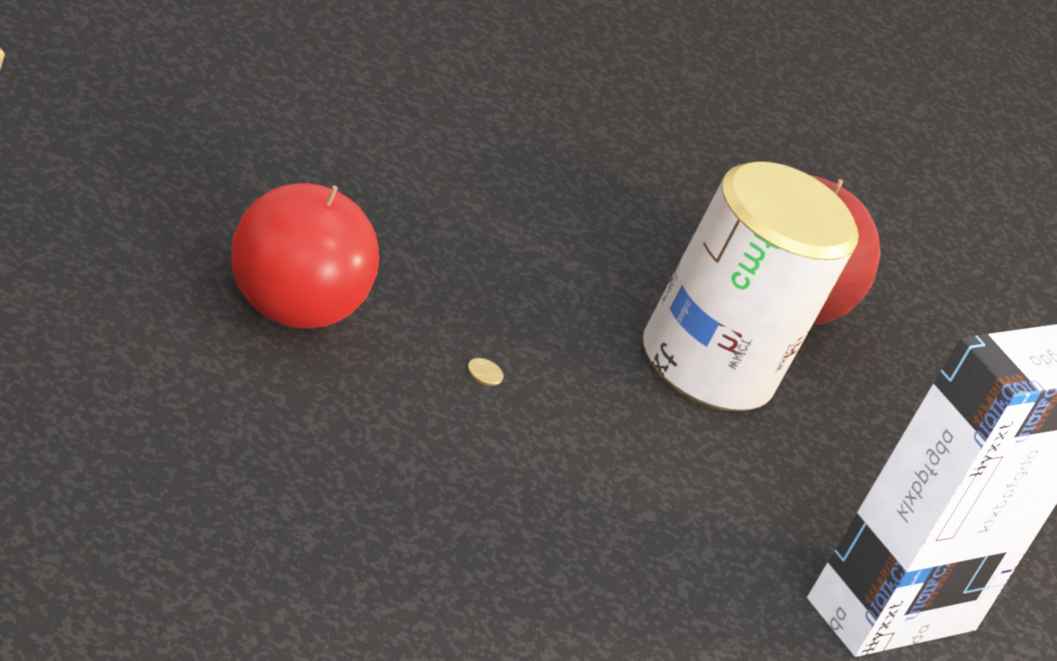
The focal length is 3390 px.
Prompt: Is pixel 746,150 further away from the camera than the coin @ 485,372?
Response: yes

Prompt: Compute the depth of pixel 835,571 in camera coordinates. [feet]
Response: 5.3 feet

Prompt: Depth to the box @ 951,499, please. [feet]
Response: 5.1 feet

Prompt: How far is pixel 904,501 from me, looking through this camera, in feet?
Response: 5.1 feet

